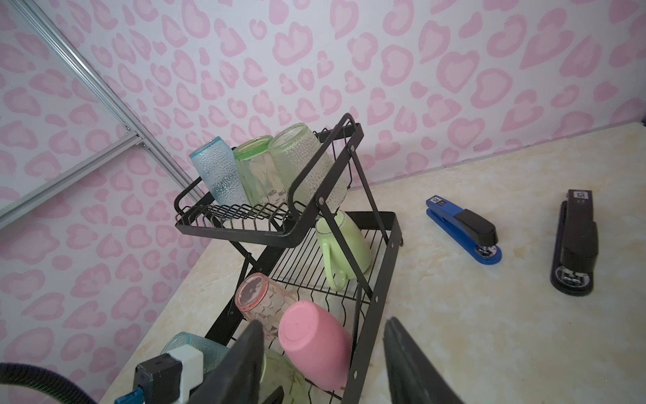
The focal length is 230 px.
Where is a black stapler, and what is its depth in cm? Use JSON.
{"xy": [577, 239], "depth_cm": 26.7}
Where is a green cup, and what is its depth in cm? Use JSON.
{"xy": [335, 261], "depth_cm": 38.8}
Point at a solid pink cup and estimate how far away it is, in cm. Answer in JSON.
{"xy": [315, 340], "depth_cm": 26.2}
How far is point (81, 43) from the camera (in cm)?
62.5
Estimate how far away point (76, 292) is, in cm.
58.3
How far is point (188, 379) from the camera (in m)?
0.201
